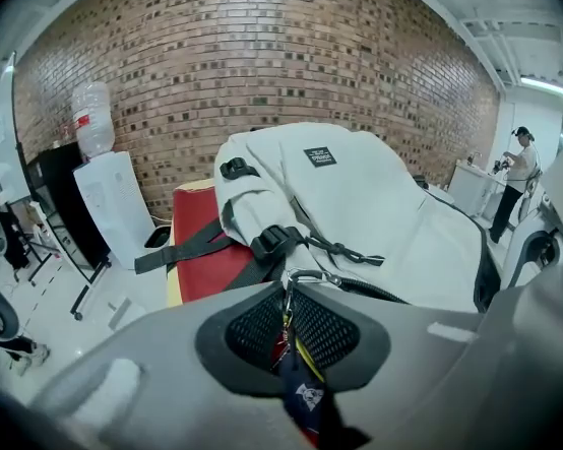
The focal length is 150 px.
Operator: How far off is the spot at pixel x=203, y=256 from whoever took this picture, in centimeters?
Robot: 20.4 cm.
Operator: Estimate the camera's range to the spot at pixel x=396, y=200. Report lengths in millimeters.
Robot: The spot at pixel x=396, y=200 sits about 187 mm away.
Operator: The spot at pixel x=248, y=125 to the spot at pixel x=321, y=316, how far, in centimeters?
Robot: Estimated: 104.4 cm.
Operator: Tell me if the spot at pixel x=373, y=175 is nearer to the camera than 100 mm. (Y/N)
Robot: N.
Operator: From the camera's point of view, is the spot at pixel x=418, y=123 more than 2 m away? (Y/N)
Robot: N.
